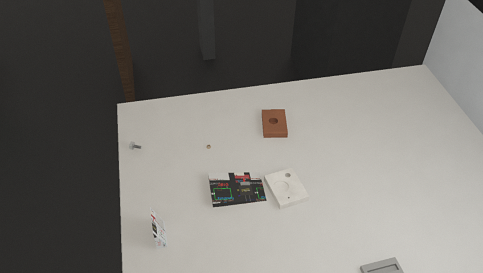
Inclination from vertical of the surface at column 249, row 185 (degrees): 80
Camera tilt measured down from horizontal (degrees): 46
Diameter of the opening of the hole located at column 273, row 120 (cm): 2.4
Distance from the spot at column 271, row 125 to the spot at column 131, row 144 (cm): 33.9
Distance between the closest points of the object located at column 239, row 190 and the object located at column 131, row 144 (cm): 18.2
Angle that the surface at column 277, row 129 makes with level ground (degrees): 0
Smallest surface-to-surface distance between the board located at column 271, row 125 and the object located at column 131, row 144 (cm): 29.2
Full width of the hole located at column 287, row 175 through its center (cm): 1.3
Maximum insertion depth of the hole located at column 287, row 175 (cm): 1.2
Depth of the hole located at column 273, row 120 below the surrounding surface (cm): 1.4
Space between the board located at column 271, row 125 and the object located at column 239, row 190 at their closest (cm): 11.0
